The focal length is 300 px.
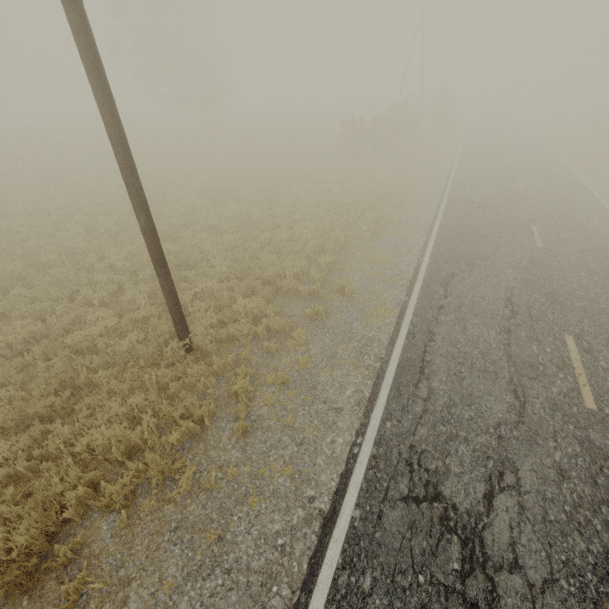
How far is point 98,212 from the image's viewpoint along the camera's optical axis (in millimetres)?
13875

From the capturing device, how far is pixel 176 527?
4.49 m

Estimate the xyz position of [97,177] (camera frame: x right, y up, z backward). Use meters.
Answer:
(-12.56, 7.71, -18.48)

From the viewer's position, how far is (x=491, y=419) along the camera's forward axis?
5.62m

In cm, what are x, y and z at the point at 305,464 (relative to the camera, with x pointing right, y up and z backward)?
(2, -274, -521)

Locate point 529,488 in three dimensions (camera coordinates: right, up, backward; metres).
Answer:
(3.45, -2.82, -4.67)

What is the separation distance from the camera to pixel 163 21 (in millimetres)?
30406

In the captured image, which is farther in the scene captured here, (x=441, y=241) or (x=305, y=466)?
(x=441, y=241)

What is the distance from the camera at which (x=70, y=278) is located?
9.28 meters

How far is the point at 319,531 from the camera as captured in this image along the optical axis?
442cm

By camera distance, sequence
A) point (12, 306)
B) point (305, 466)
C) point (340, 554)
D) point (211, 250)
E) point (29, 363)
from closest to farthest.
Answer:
point (340, 554) < point (305, 466) < point (29, 363) < point (12, 306) < point (211, 250)

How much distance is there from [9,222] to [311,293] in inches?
550

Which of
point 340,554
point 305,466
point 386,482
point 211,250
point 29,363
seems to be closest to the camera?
point 340,554

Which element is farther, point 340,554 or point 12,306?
point 12,306

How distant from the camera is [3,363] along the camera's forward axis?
661 cm

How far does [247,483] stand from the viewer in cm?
497

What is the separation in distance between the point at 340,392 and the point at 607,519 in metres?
4.29

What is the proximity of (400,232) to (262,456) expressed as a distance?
10.5 m

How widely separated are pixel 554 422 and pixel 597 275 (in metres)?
6.87

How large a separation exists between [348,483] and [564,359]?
223 inches

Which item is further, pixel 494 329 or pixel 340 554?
pixel 494 329

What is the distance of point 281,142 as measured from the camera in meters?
27.0
